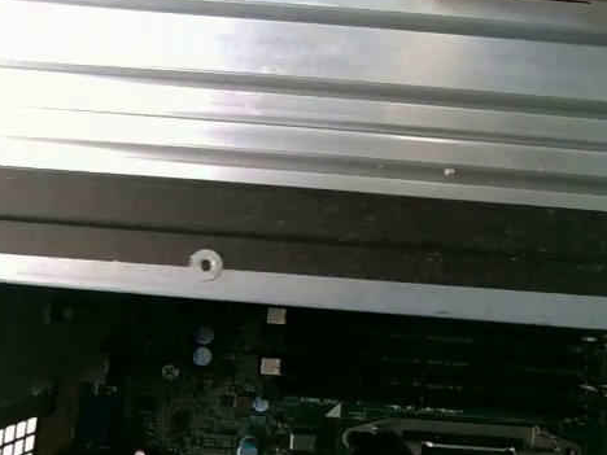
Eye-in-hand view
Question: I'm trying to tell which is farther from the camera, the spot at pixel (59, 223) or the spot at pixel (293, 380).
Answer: spot at pixel (293, 380)

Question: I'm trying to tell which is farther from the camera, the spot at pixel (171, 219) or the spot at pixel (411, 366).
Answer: spot at pixel (411, 366)

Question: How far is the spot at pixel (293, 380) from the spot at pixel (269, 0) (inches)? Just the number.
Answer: 6.2

